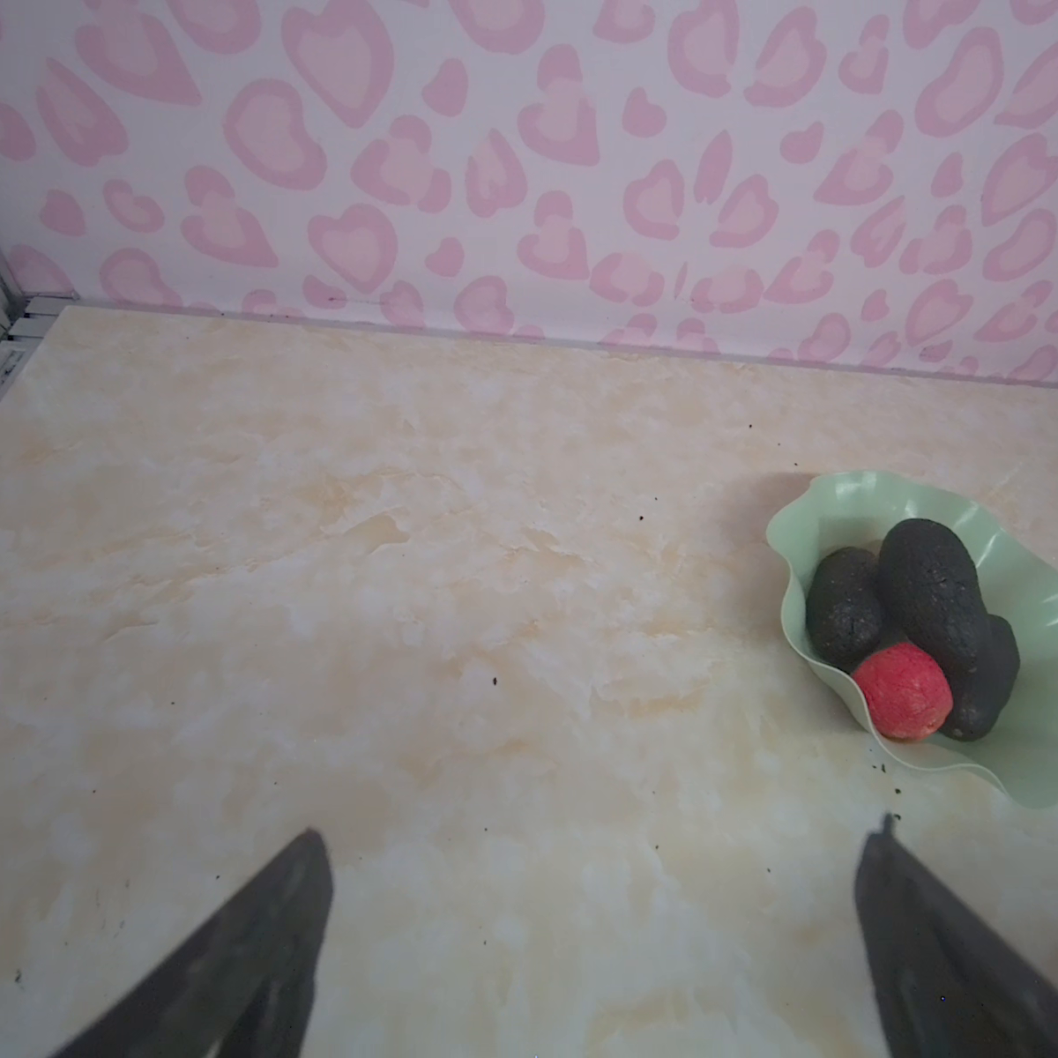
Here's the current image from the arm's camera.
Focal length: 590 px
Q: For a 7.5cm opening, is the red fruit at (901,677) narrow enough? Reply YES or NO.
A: YES
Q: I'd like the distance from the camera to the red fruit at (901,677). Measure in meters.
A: 0.356m
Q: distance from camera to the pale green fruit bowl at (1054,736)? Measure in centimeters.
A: 36.4cm
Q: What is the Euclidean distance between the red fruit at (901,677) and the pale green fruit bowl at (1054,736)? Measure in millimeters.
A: 105mm
